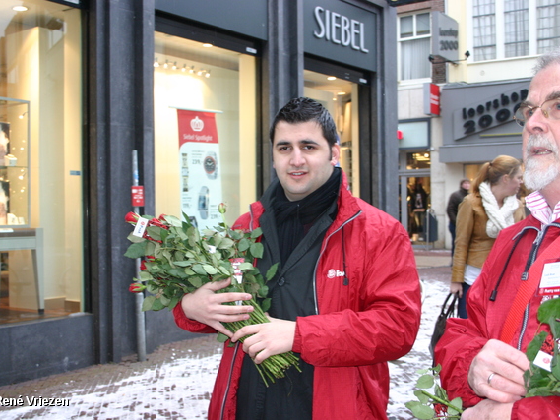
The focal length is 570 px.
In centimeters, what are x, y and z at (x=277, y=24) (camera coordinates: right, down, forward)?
(-4, -251, 774)

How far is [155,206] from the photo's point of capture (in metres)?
6.76

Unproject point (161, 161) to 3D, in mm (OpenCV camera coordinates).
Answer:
(-1402, -573, 6818)

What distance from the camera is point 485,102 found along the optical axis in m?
18.3

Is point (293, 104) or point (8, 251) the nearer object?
point (293, 104)

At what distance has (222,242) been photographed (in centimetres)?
225

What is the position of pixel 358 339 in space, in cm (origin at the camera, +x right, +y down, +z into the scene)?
(28, 46, 204)

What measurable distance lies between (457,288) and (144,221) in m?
3.54

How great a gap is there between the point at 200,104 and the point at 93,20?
1.75 meters

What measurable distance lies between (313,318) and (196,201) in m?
5.24

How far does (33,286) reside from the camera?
19.1 feet

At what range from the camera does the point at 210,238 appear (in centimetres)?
226

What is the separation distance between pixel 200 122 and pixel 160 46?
1.03 metres

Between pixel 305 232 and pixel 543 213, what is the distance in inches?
37.9

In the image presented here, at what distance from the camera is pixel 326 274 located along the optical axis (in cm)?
227

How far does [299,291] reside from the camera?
7.53 feet

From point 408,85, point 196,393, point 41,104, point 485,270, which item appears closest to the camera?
point 485,270

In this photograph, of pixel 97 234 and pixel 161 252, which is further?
pixel 97 234

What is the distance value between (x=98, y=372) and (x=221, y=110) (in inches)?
144

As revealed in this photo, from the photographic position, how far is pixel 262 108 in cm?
782

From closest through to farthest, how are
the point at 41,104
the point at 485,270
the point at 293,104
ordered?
the point at 485,270
the point at 293,104
the point at 41,104

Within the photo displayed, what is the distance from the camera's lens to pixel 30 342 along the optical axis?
17.6ft

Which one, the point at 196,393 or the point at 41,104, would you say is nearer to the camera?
the point at 196,393
